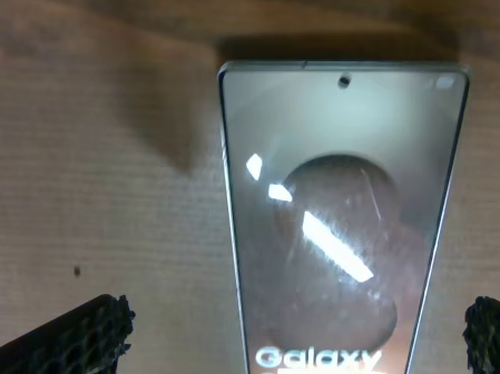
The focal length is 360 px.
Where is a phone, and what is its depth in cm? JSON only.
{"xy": [342, 128], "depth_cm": 11.6}
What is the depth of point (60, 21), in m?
0.11
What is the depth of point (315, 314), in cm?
15.6
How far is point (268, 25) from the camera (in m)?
0.11
